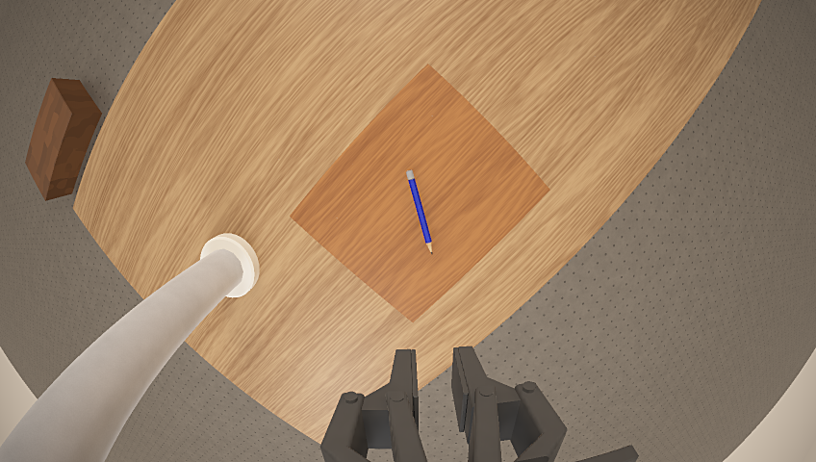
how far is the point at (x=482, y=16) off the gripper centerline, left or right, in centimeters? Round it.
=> Right 8cm.
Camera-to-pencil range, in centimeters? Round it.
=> 40cm.
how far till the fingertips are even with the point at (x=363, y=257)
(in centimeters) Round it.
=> 29cm.
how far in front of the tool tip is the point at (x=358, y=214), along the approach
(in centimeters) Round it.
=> 29cm.
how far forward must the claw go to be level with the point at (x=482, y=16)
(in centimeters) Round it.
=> 29cm.
